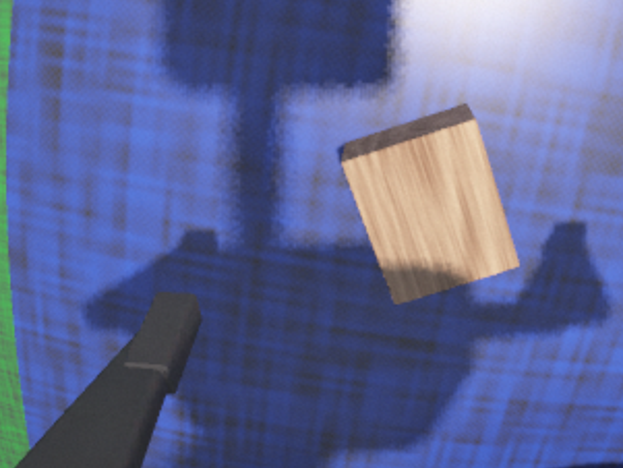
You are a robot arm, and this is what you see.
Prompt: Which is more close to camera, the block seen at (429, 203) or the spot at (236, 274)?
Response: The block seen at (429, 203)

Prompt: Which is more close to camera, the spot at (336, 313) or the spot at (491, 226)?
Response: The spot at (491, 226)

Prompt: If I drew a straight line from the spot at (491, 226) to the block seen at (429, 203), how long would it be?
Response: 0.7in

Prompt: How far is the spot at (559, 264) from where the picture was taken?
Response: 7.4in

